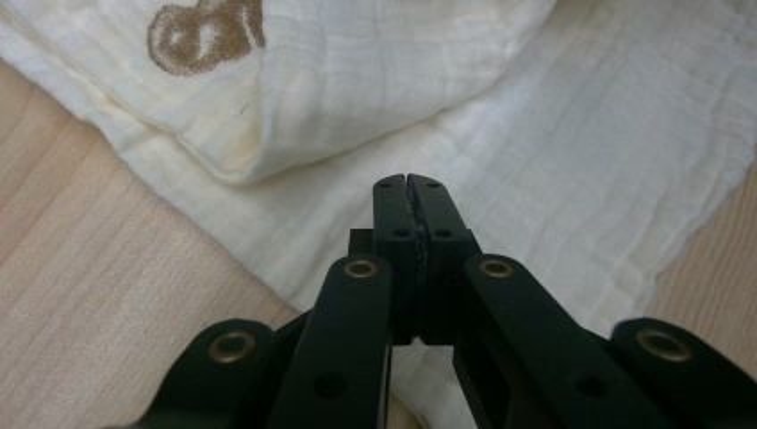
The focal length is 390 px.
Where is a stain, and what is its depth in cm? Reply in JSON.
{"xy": [204, 34], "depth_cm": 12.2}
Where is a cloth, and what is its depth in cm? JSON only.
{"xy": [591, 156], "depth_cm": 12.2}
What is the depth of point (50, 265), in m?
0.10
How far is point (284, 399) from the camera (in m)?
0.05
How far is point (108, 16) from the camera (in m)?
0.12
